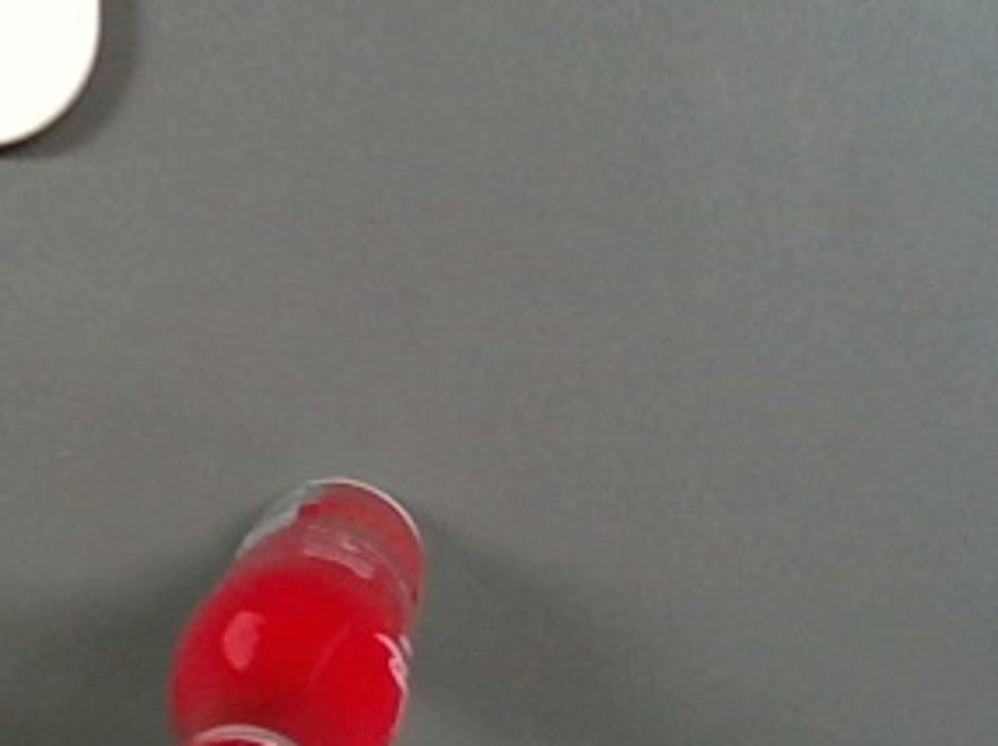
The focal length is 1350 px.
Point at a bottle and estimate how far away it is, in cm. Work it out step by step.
Position in the image: (285, 698)
Opposite edges: (173, 682), (398, 718)
Span in pixels = sqrt((398 - 173)^2 + (718 - 682)^2) = 228 px
Actual span ≈ 4.9 cm
Distance from the camera = focal length * actual span / span in pixels = 1350 * 4.9 / 228 = 29.0 cm
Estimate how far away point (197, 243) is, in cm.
38.6
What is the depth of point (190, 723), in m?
0.27
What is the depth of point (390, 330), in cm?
38.9
